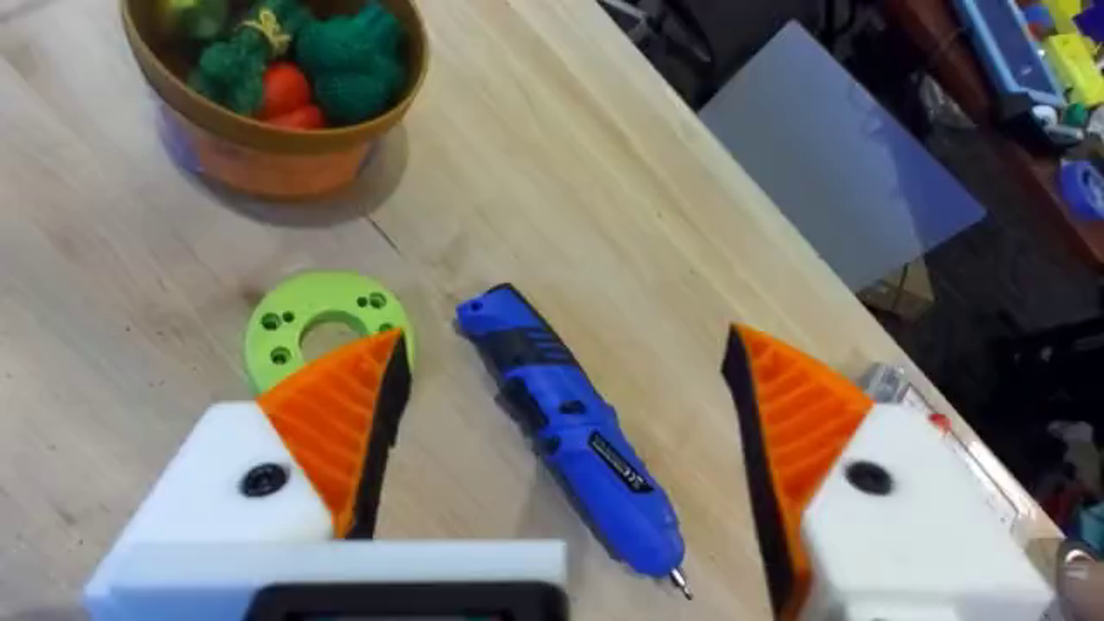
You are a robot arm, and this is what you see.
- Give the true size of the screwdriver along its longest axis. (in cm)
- roughly 20.1 centimetres
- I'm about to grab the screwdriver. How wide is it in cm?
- roughly 5.2 centimetres
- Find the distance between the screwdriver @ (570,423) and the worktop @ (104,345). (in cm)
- roughly 24.5 centimetres
